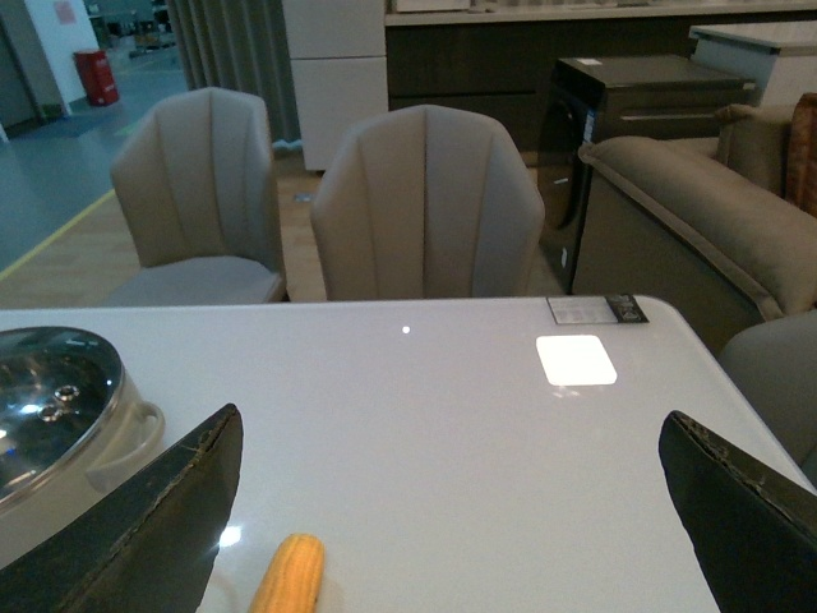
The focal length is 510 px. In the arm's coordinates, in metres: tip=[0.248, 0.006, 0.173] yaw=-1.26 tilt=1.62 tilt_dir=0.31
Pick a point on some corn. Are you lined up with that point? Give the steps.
Corn: at (287, 574)
Where the gripper would land, going straight down: below the image
Error right in the image ≈ -0.109 m
Error up in the image ≈ 0.171 m
Image right, in the arm's axes = (cos(yaw), sin(yaw)) = (cos(-1.26), sin(-1.26)) = (0.306, -0.952)
Image up, in the arm's axes = (-sin(yaw), cos(yaw)) = (0.952, 0.306)
Move = error right × image right + error up × image up = -0.109 × (0.306, -0.952) + 0.171 × (0.952, 0.306) = (0.129, 0.156) m
Goal = tip + move = (0.248, 0.006) + (0.129, 0.156) = (0.377, 0.162) m
Length of the move = √(0.129² + 0.156²) = 0.202 m
Lined up (within 0.02 m)? 0.202 ≥ 0.02, so no
